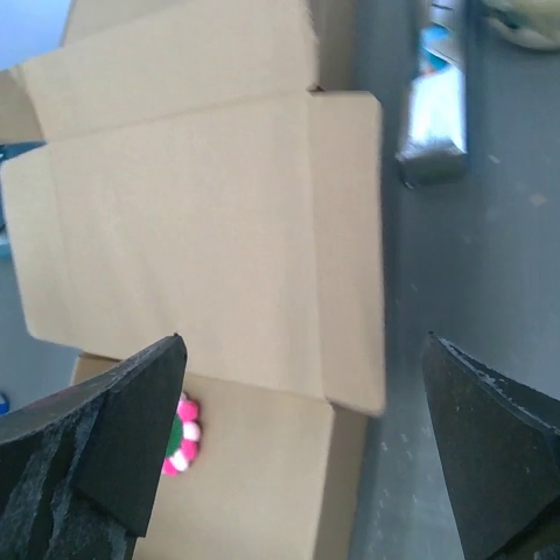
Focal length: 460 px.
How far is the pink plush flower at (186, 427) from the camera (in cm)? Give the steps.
Real size ≈ 6.2 cm
Opposite edges: (176, 473), (193, 402)
Apparent size = √((193 - 176)² + (473 - 402)²) = 73 px
Depth = focal length · real size / apparent size = 460 · 6.2 / 73 = 39.1 cm
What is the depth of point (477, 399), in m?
0.10
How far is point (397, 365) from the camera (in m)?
0.33
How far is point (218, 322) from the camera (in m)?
0.31
